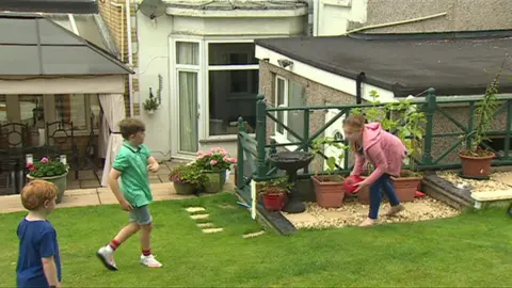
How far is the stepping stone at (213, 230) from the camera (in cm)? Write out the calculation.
Opposite edges: (202, 231), (223, 229)
Actual span ≈ 25.1 cm
Span in pixels = √((223 − 202)² + (231 − 229)²) = 21 px
Focal length ≈ 630 px
Depth = focal length × actual span ÷ span in pixels = 630 × 25.1 ÷ 21 = 753.0 cm
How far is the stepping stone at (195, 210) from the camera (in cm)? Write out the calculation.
Opposite edges: (185, 210), (205, 209)
Actual span ≈ 27.6 cm
Span in pixels = √((205 − 185)² + (210 − 209)²) = 20 px
Depth = focal length × actual span ÷ span in pixels = 630 × 27.6 ÷ 20 = 869.4 cm
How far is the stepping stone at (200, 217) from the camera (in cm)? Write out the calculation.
Opposite edges: (190, 218), (209, 215)
Actual span ≈ 25.5 cm
Span in pixels = √((209 − 190)² + (218 − 215)²) = 19 px
Depth = focal length × actual span ÷ span in pixels = 630 × 25.5 ÷ 19 = 845.5 cm
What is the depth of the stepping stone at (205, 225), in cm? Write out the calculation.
Opposite edges: (196, 226), (213, 224)
Actual span ≈ 20.9 cm
Span in pixels = √((213 − 196)² + (226 − 224)²) = 17 px
Depth = focal length × actual span ÷ span in pixels = 630 × 20.9 ÷ 17 = 774.5 cm
